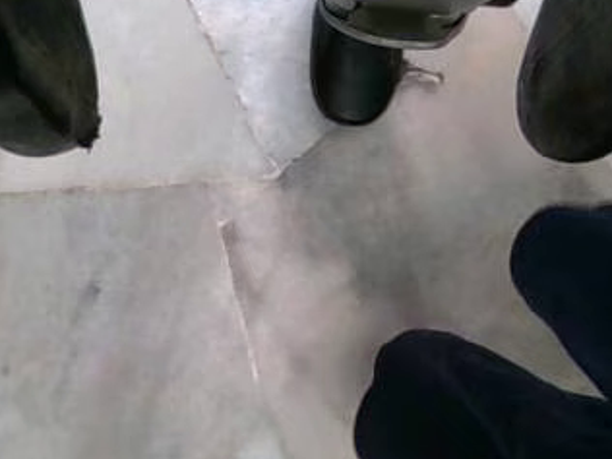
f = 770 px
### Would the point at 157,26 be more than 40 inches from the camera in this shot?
nope

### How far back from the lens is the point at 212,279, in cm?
61.3 centimetres

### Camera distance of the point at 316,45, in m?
0.554 metres

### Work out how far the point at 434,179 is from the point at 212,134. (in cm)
17.8 centimetres

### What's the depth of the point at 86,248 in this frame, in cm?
61.0 centimetres

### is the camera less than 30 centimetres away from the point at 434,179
nope

